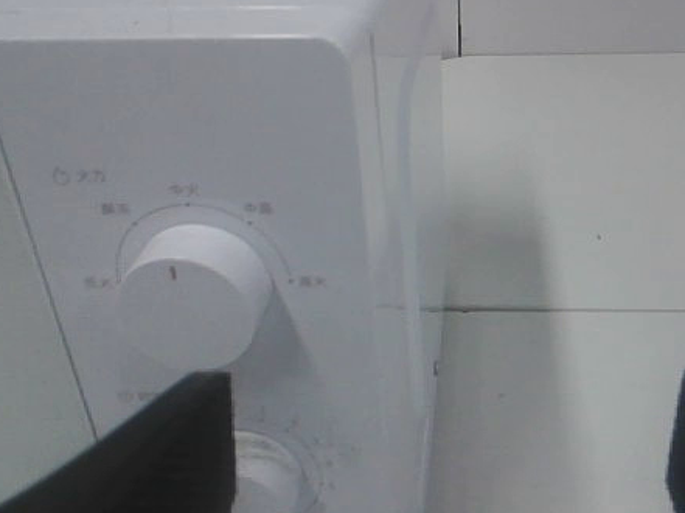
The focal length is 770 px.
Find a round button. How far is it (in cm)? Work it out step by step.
Pixel: (196, 286)
Opposite edges: (161, 361), (226, 232)
Size in the image = sqrt((226 - 161)^2 + (361 - 232)^2) = 144 px
Actual size: about 3.9 cm
Depth = focal length * actual size / size in the image = 770 * 3.9 / 144 = 20.9 cm
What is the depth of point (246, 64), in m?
0.19
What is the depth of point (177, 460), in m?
0.10
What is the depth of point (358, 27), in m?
0.21
